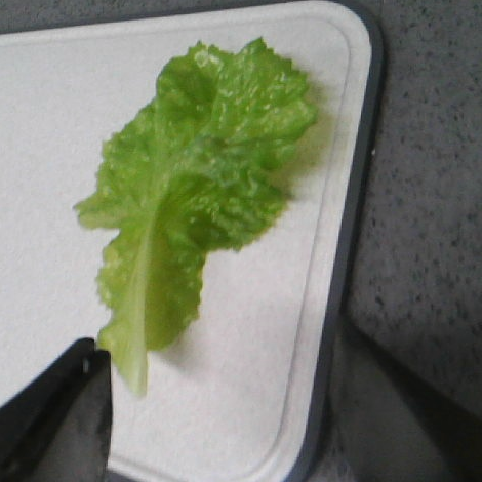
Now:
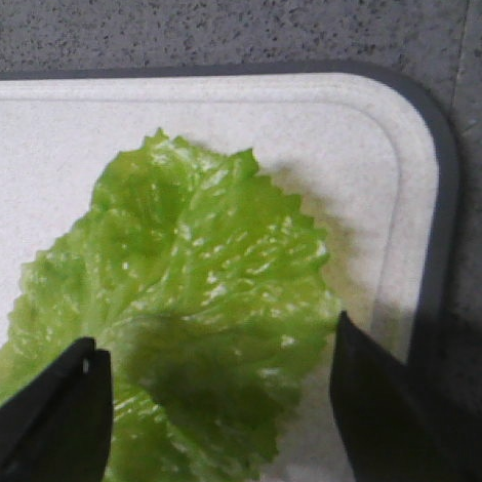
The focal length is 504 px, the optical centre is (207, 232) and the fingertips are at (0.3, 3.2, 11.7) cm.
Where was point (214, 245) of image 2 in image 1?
[240, 96]
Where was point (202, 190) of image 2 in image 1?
[231, 65]
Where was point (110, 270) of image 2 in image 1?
[172, 126]
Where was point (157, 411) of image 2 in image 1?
[208, 204]
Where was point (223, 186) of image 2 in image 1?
[243, 61]
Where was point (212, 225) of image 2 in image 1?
[238, 83]
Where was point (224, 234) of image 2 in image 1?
[246, 87]
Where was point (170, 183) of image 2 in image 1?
[207, 76]
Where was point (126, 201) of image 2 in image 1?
[180, 85]
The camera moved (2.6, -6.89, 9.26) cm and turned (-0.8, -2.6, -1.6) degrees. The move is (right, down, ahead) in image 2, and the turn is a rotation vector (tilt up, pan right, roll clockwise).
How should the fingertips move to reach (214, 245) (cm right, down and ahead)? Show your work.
In image 1: (240, 96)
Lens distortion: small
Corrected for the turn = (240, 96) rotated by (0.8, 2.6, 1.6) degrees = (267, 89)
Shift in y = 89 - 245 = -156 px
Pixels from centre = 89 - 232 = -143 px
Depth = (focal length * move down - pixels from centre * move ahead) / shift = (504 * (-6.89) - (-143) * 9.26) / (-156) = (-3472.56 - (-1324.18)) / (-156) = -2148.38 / (-156) = 13.8 cm
Right of the camera = (x - centre x) * depth / focal length = (214 - 207) * 13.8 / 504 = 0.2 cm
Down from the camera = (y - centre y) * depth / focal length = (245 - 232) * 13.8 / 504 = 0.4 cm
From the fingertips = (right, down, depth) - fingertips = (0.2, 0.4, 13.8) - (0.3, 3.2, 11.7) = (-0.1, -2.8, 2.1) cm
Is that point where the fingertips would close? no
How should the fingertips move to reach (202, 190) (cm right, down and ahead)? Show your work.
In image 1: (231, 65)
Lens distortion: small
Corrected for the turn = (231, 65) rotated by (0.8, 2.6, 1.6) degrees = (259, 58)
Shift in y = 58 - 190 = -132 px
Pixels from centre = 58 - 232 = -174 px
Depth = (focal length * move down - pixels from centre * move ahead) / shift = (504 * (-6.89) - (-174) * 9.26) / (-132) = (-3472.56 - (-1611.24)) / (-132) = -1861.32 / (-132) = 14.1 cm
Right of the camera = (x - centre x) * depth / focal length = (202 - 207) * 14.1 / 504 = -0.1 cm
Down from the camera = (y - centre y) * depth / focal length = (190 - 232) * 14.1 / 504 = -1.2 cm
From the fingertips = (right, down, depth) - fingertips = (-0.1, -1.2, 14.1) - (0.3, 3.2, 11.7) = (-0.4, -4.4, 2.4) cm
Is that point where the fingertips would close? no
